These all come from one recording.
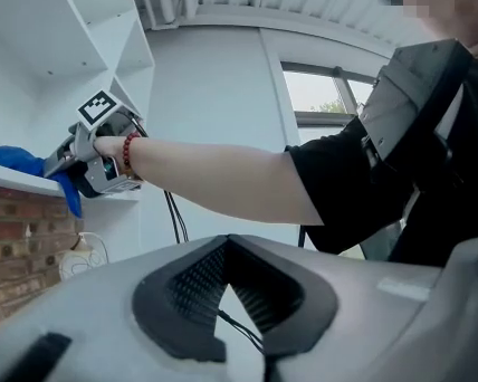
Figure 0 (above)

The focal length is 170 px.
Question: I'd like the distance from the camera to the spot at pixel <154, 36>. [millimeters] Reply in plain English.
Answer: About 949 millimetres.

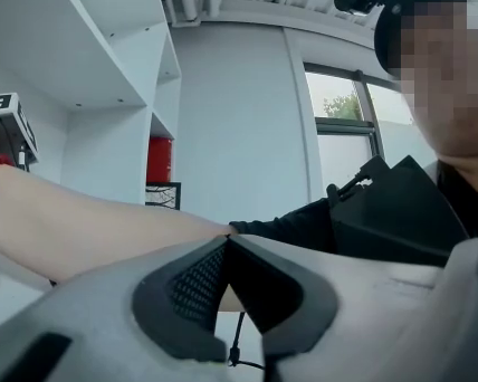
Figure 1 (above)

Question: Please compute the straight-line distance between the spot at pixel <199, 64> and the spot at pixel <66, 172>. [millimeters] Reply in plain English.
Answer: 1095 millimetres or so.

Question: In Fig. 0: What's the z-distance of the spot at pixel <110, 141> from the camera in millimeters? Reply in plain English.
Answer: It's roughly 214 millimetres from the lens.

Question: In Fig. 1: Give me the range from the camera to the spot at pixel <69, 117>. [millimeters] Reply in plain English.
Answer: The depth is 287 millimetres.

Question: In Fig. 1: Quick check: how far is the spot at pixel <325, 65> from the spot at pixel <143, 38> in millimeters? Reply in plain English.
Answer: I get 1866 millimetres.

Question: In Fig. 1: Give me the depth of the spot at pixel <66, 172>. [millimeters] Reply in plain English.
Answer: It's roughly 308 millimetres from the lens.

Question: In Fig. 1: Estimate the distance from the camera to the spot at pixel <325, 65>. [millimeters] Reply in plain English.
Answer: 1409 millimetres.

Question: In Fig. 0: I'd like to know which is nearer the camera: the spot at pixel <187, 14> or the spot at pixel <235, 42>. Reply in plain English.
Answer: The spot at pixel <187, 14>.

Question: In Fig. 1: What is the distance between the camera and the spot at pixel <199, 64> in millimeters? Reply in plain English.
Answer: The camera is 957 millimetres from the spot at pixel <199, 64>.

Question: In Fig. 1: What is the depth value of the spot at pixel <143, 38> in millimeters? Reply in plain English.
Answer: Its depth is about 327 millimetres.

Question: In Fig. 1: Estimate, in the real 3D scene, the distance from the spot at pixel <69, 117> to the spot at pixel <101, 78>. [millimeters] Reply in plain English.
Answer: approx 212 millimetres

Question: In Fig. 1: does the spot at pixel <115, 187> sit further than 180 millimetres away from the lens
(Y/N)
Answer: Y

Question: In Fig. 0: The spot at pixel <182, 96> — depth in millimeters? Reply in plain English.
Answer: It's 942 millimetres away.

